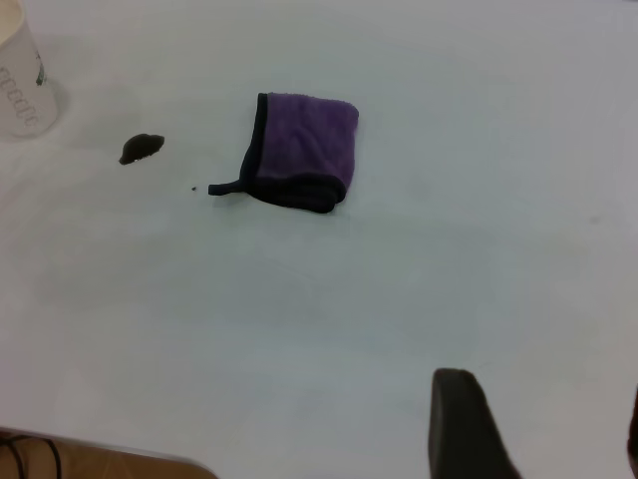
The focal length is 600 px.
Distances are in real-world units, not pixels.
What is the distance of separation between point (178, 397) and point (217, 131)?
0.274 m

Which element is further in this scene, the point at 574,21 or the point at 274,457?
the point at 574,21

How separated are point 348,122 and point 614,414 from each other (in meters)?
0.347

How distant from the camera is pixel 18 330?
0.514 metres

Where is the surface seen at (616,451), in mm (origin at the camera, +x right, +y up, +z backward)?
(224, -153, -452)

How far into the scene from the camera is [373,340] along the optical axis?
501mm

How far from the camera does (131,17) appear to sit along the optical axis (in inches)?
27.96

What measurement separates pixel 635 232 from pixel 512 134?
146 millimetres

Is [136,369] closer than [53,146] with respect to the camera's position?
Yes

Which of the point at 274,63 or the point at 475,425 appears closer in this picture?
the point at 475,425

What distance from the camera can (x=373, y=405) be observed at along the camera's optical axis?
474mm

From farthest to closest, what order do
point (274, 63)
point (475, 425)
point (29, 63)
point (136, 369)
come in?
point (274, 63)
point (29, 63)
point (136, 369)
point (475, 425)

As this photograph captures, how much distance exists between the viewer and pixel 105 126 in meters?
0.627

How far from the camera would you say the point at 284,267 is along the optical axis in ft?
1.764

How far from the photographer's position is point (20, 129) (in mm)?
611

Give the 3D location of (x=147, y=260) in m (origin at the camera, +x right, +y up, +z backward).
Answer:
(-0.149, -0.015, -0.545)

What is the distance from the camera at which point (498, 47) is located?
0.670m

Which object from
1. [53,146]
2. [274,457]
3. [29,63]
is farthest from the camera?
[53,146]

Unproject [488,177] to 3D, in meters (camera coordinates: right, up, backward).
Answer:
(0.168, 0.065, -0.582)

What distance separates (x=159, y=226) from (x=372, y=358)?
0.757ft

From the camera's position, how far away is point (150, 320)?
20.28 inches

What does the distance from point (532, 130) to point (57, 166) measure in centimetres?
47.3
